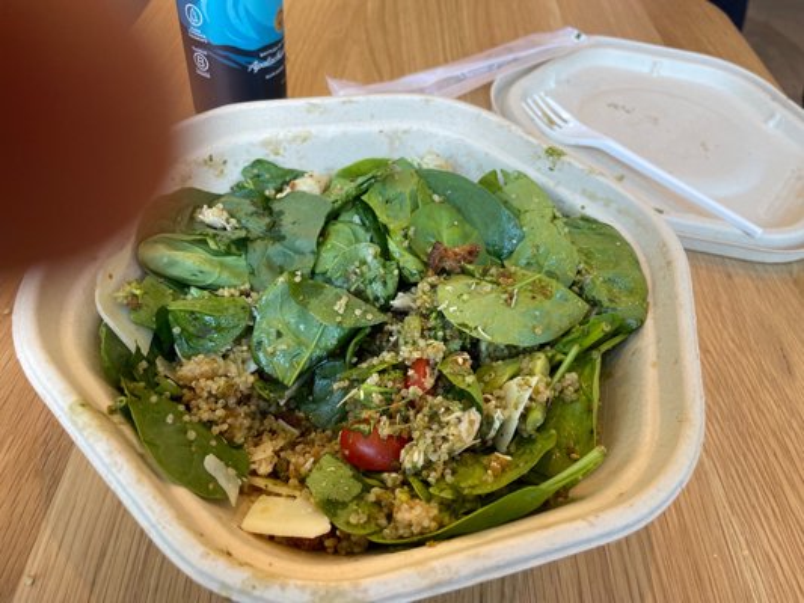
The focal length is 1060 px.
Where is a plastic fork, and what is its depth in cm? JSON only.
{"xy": [622, 153], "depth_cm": 51.6}
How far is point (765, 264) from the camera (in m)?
0.488
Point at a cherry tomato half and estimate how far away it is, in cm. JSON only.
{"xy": [371, 449], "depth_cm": 35.5}
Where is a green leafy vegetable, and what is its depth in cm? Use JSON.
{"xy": [510, 504], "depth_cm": 33.1}
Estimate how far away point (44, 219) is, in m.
0.179
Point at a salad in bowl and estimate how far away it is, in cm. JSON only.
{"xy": [371, 350], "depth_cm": 39.7}
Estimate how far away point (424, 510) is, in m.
0.337
